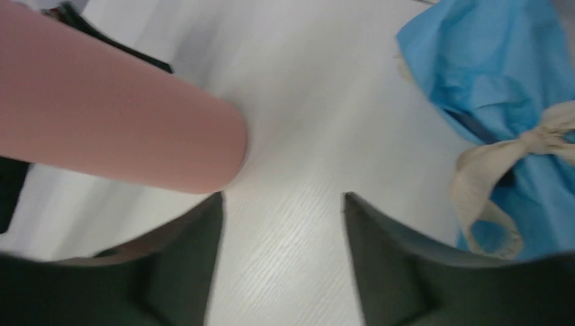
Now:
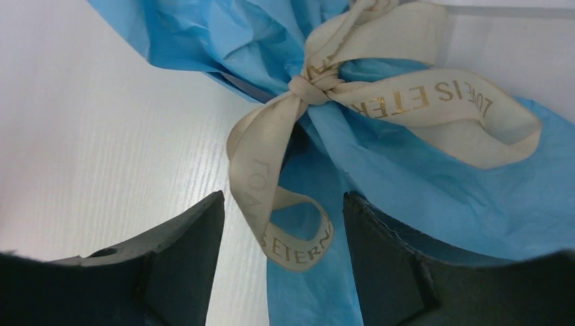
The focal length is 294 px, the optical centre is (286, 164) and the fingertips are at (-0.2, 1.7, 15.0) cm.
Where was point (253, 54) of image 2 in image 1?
[497, 110]
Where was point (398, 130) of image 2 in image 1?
out of view
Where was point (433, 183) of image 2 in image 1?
out of view
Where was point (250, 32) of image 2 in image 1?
[504, 96]
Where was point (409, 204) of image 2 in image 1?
out of view
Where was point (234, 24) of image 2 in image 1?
[493, 90]
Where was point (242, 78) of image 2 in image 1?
[481, 123]
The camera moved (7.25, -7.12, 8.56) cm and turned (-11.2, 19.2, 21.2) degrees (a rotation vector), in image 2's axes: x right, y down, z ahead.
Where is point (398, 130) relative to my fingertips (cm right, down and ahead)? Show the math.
Match in image 1: out of view, so can't triangulate
Depth by eye ≈ 16.5 cm
Right of the camera = (x − centre x) × depth / focal length = (398 − 286) × 16.5 / 294 = 6.3 cm
Down from the camera = (y − centre y) × depth / focal length = (130 − 164) × 16.5 / 294 = -1.9 cm
From the fingertips = (right, down, depth) − fingertips = (6.3, -1.9, 16.5) − (-0.2, 1.7, 15.0) = (6.5, -3.6, 1.5) cm
Between the fingers? no
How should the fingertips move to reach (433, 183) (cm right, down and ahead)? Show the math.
Match in image 1: out of view, so can't triangulate
Depth by eye ≈ 16.5 cm
Right of the camera = (x − centre x) × depth / focal length = (433 − 286) × 16.5 / 294 = 8.2 cm
Down from the camera = (y − centre y) × depth / focal length = (183 − 164) × 16.5 / 294 = 1.1 cm
From the fingertips = (right, down, depth) − fingertips = (8.2, 1.1, 16.5) − (-0.2, 1.7, 15.0) = (8.4, -0.6, 1.5) cm
Between the fingers? no
